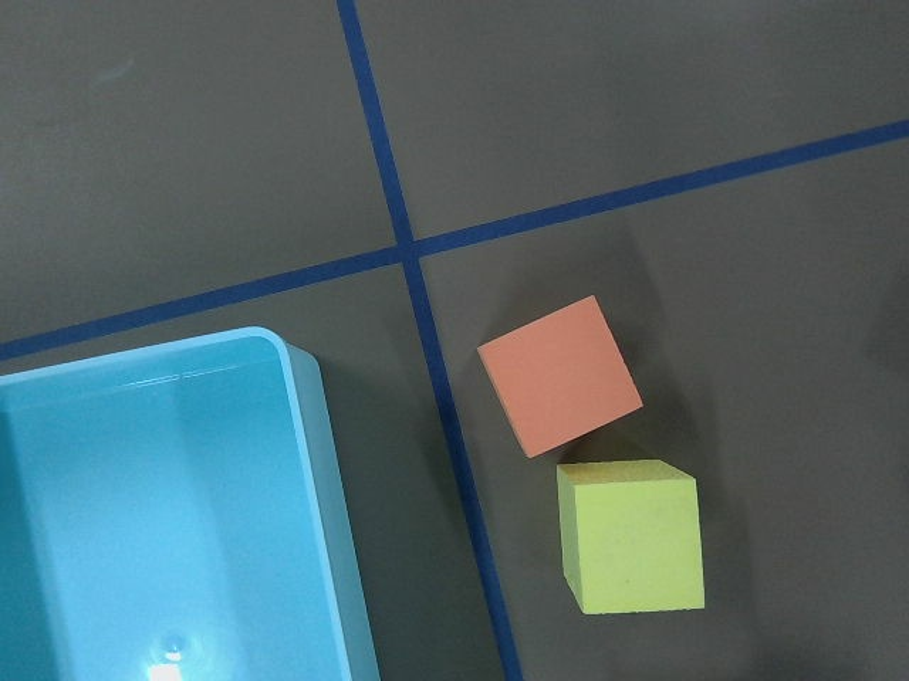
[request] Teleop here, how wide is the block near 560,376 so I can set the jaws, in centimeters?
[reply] Approximately 6.4 centimeters.
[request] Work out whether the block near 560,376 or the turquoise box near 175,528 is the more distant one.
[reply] The turquoise box.
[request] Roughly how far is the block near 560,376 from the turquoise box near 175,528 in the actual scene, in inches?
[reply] Approximately 9.5 inches.
